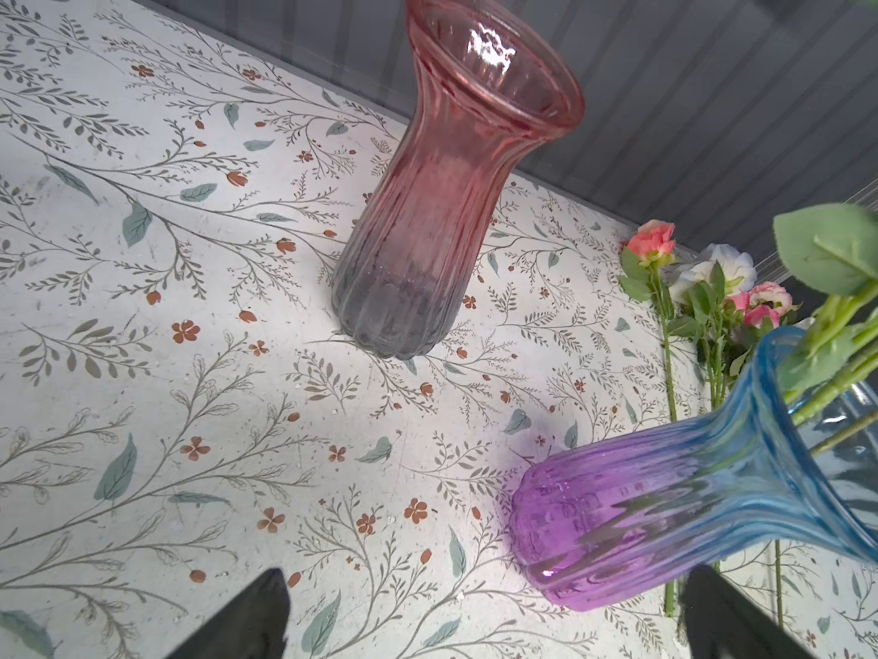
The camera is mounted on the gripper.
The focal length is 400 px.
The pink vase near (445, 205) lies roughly 0.195 m from the fingertips.
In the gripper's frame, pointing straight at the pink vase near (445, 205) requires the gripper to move up.
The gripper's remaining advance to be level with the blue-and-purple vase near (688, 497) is 0.089 m.
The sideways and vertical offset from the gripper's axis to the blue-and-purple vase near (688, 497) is 0.103 m right and 0.061 m down.
